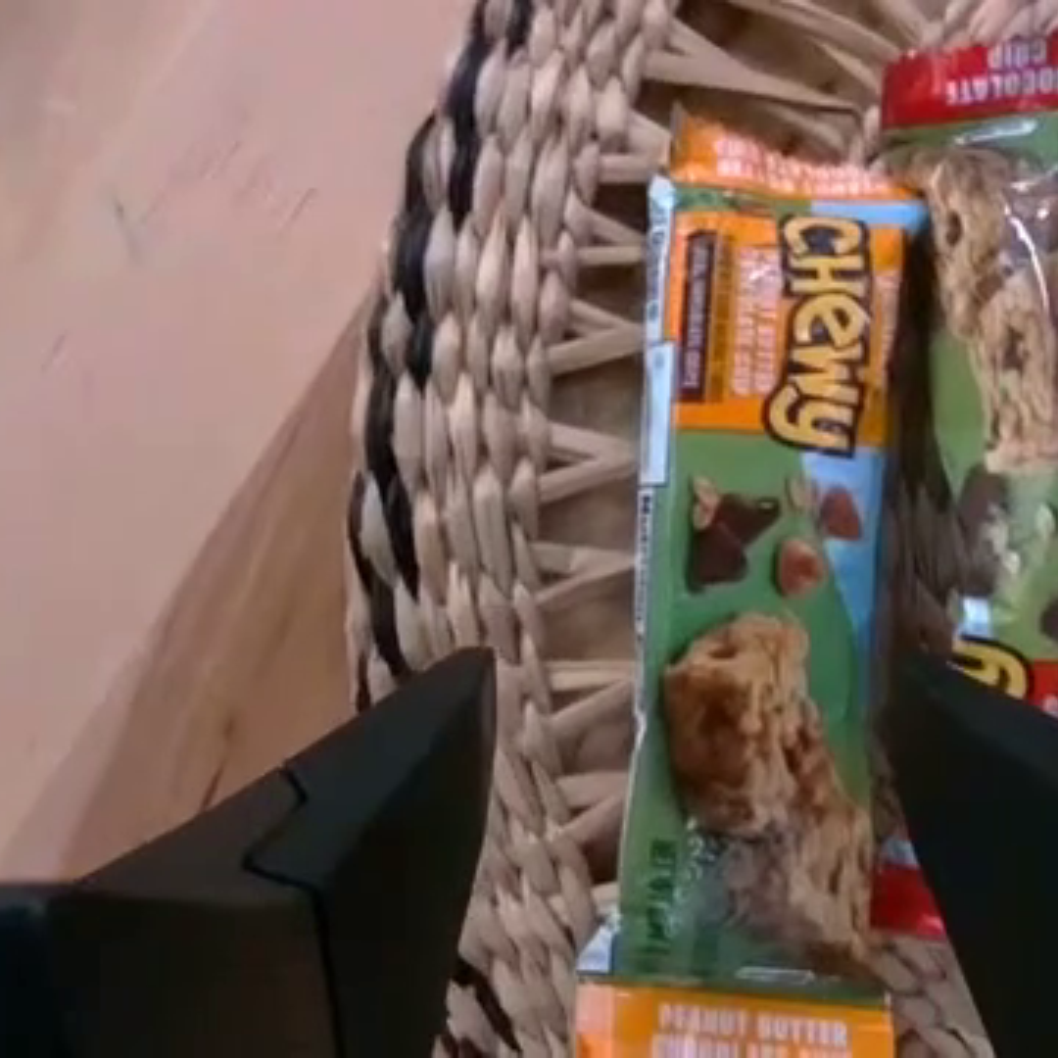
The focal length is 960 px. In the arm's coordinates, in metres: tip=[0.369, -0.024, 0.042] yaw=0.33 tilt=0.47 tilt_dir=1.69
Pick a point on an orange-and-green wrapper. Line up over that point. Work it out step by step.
Orange-and-green wrapper: at (762, 559)
Spot straight below the gripper: (689, 696)
Error right in the picture ≈ 0.009 m
Error up in the picture ≈ 0.018 m
Picture right, in the arm's axes = (cos(yaw), sin(yaw)) = (cos(0.33), sin(0.33)) = (0.946, 0.324)
Picture up, in the arm's axes = (-sin(yaw), cos(yaw)) = (-0.324, 0.946)
Move = error right × picture right + error up × picture up = 0.009 × (0.946, 0.324) + 0.018 × (-0.324, 0.946) = (0.003, 0.020) m
New position = tip + move = (0.369, -0.024) + (0.003, 0.020) = (0.372, -0.004) m
Distance to move = √(0.003² + 0.020²) = 0.02022 m
Lined up before the move (within 0.02 m)? 0.02022 ≥ 0.02, so no
